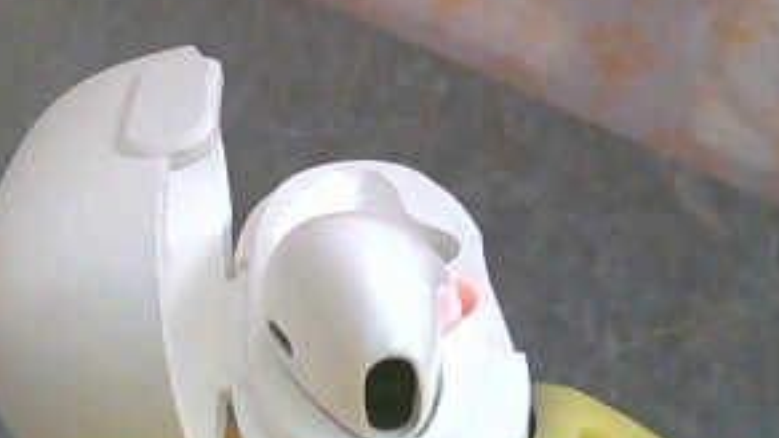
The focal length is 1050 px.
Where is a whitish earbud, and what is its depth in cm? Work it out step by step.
Position in the image: (356, 284)
Edge pixels: (337, 420), (367, 214)
Apparent span = √((367 - 337)² + (420 - 214)²) = 208 px
True span ≈ 1.3 cm
Distance from the camera = focal length · true span / apparent span = 1050 · 1.3 / 208 = 6.6 cm
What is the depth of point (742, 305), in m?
0.625
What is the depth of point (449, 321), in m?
0.073
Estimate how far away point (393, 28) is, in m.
0.879
